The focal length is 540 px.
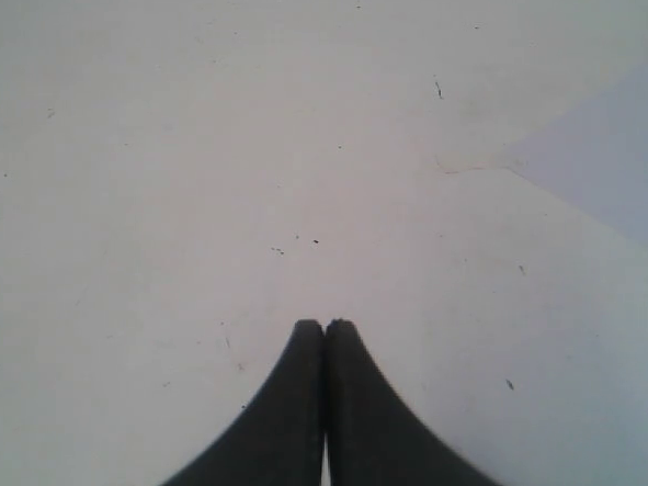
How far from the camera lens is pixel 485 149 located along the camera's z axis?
0.397 metres

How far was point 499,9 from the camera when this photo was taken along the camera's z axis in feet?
1.863

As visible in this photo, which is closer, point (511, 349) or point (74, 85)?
point (511, 349)

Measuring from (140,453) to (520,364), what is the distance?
18.2 cm

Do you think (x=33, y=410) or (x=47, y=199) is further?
(x=47, y=199)

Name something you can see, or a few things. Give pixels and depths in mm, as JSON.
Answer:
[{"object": "paper", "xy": [615, 164], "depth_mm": 379}]

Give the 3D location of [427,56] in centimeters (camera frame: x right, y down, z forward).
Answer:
(9.7, -17.5, 50.2)

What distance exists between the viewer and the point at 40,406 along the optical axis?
0.265 m

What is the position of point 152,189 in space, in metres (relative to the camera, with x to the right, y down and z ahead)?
(-0.119, -0.038, 0.375)

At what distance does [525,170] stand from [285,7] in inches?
13.78

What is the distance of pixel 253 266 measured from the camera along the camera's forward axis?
320 mm

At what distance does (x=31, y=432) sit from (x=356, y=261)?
0.607ft

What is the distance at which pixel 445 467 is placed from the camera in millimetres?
68

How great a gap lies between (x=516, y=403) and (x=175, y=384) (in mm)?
162

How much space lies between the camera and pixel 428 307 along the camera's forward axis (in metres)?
0.295

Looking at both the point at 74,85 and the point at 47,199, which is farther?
the point at 74,85

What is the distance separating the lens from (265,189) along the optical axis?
372mm

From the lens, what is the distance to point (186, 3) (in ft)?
1.976
